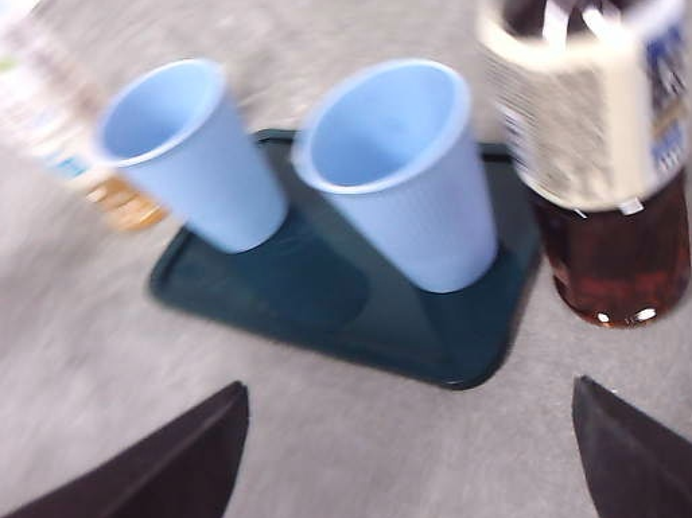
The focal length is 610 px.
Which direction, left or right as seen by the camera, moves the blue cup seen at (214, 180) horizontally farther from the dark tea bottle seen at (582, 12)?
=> left
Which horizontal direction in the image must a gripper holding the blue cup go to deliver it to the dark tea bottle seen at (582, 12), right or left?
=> right
